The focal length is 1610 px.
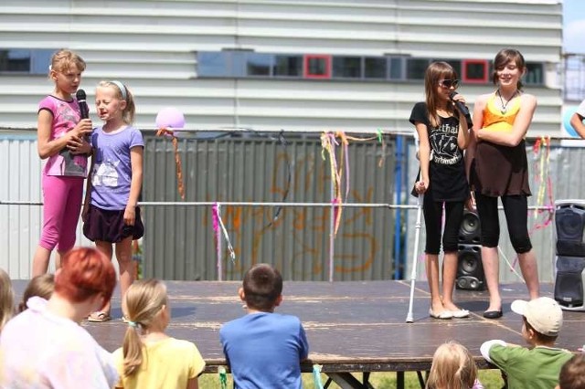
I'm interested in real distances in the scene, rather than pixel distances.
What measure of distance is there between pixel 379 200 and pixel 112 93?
1090cm

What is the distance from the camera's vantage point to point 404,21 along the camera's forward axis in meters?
21.1

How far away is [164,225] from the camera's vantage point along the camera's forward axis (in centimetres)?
1944

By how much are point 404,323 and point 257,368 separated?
105 inches

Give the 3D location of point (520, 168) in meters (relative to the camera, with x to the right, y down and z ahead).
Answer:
(1.36, -0.16, 9.64)

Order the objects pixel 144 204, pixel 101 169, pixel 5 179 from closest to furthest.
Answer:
1. pixel 101 169
2. pixel 144 204
3. pixel 5 179

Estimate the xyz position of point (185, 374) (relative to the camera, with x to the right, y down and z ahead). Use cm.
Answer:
(-43, 73, 647)

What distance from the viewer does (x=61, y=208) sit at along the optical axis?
9.18 metres

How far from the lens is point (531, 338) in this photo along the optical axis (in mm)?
7383

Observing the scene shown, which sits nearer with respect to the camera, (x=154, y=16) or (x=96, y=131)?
(x=96, y=131)

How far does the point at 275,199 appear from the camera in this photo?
1954 cm

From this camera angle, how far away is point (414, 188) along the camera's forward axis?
950cm

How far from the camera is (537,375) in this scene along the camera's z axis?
711 centimetres

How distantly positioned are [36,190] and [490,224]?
32.6 ft

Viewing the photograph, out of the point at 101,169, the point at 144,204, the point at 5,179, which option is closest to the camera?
the point at 101,169

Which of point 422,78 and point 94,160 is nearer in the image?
point 94,160

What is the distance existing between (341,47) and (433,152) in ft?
38.2

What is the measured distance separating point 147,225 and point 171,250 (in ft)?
1.39

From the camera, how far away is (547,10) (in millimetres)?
21586

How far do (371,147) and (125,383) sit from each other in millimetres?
13349

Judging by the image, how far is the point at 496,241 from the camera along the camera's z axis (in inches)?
386

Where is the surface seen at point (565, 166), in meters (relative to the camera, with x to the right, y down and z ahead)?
(3.35, -0.34, 19.75)

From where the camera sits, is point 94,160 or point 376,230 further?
point 376,230
